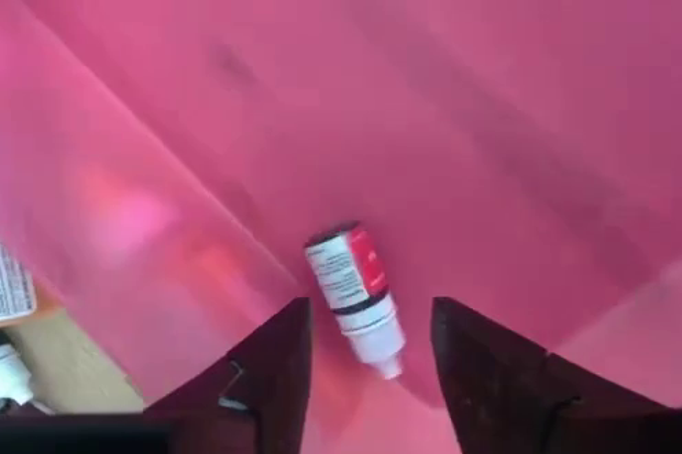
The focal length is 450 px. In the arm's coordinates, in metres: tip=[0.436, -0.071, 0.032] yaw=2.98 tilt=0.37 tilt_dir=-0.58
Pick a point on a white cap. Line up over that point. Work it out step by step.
White cap: at (0, 369)
Spot straight below the gripper: (409, 283)
Offset right in the image: about -0.167 m
Offset up in the image: about -0.050 m
Image right, in the arm's axes = (cos(yaw), sin(yaw)) = (cos(2.98), sin(2.98)) = (-0.987, 0.161)
Image up, in the arm's axes = (-sin(yaw), cos(yaw)) = (-0.161, -0.987)
Move = offset right * image right + offset up * image up = -0.167 * (-0.987, 0.161) + (-0.050) * (-0.161, -0.987) = (0.173, 0.022) m
Target = tip + move = (0.436, -0.071) + (0.173, 0.022) = (0.609, -0.049) m
Length of the move = sqrt(0.173^2 + 0.022^2) = 0.174 m
Already lined up (within 0.02 m)? 0.174 >= 0.02, so no
